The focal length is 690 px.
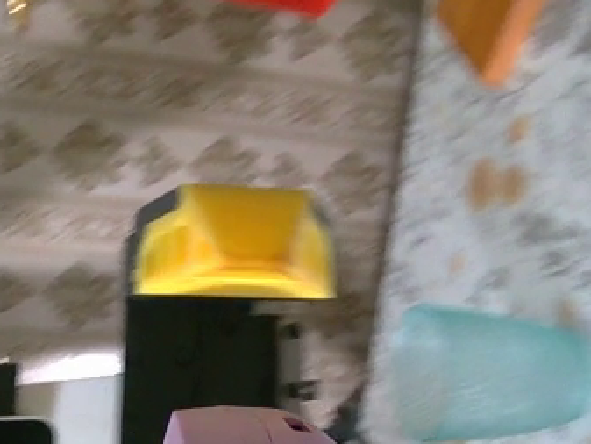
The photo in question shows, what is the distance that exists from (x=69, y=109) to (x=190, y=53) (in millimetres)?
129

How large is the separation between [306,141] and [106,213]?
218 millimetres

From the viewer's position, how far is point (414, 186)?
2.080 feet

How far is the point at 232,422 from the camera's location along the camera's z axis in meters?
0.093

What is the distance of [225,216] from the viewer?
0.510ft

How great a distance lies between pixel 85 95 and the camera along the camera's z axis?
0.659m

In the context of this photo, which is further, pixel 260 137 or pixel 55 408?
pixel 260 137

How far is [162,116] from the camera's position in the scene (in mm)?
681

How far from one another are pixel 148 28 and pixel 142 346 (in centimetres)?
50.7

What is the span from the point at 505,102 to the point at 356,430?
0.381 meters

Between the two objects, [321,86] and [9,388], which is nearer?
[9,388]

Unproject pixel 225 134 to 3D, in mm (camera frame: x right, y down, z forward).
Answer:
(-72, -88, 699)

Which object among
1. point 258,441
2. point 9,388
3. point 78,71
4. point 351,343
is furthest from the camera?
point 351,343

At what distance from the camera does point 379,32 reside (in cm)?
72.0

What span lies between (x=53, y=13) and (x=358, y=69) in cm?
30.4

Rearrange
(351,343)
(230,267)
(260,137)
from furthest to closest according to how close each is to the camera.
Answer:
(351,343), (260,137), (230,267)

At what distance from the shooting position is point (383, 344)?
2.221 feet

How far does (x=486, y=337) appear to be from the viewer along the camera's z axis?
366 mm

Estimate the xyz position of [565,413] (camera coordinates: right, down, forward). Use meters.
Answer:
(0.152, 0.108, 0.386)

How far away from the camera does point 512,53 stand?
1.612ft

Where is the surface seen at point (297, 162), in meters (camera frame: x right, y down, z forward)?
(0.001, -0.061, 0.723)

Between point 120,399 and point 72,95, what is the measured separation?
19.85 inches

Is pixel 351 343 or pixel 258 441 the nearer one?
pixel 258 441
